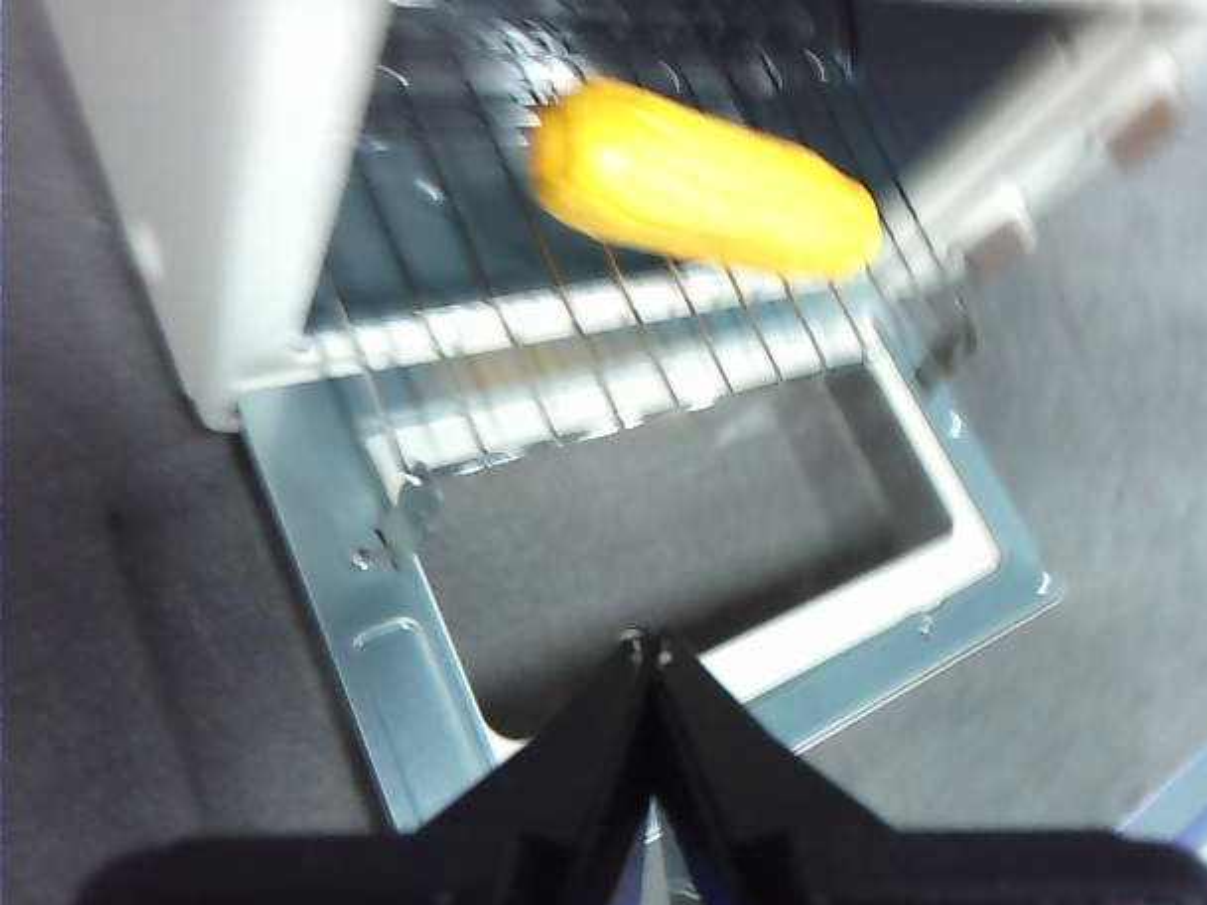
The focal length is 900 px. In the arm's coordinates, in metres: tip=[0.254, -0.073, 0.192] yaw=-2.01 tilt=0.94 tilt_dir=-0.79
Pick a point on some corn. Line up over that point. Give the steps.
Corn: at (660, 177)
Spot straight below the gripper: (393, 847)
Offset right in the image ≈ 0.029 m
Offset up in the image ≈ 0.168 m
Image right, in the arm's axes = (cos(yaw), sin(yaw)) = (cos(-2.01), sin(-2.01)) = (-0.425, -0.905)
Image up, in the arm's axes = (-sin(yaw), cos(yaw)) = (0.905, -0.425)
Move = offset right · image right + offset up · image up = 0.029 · (-0.425, -0.905) + 0.168 · (0.905, -0.425) = (0.140, -0.098) m
Target = tip + move = (0.254, -0.073) + (0.140, -0.098) = (0.394, -0.171) m
Distance to move = √(0.140² + (-0.098)²) = 0.171 m
Lined up before the move (within 0.02 m)? 0.171 ≥ 0.02, so no
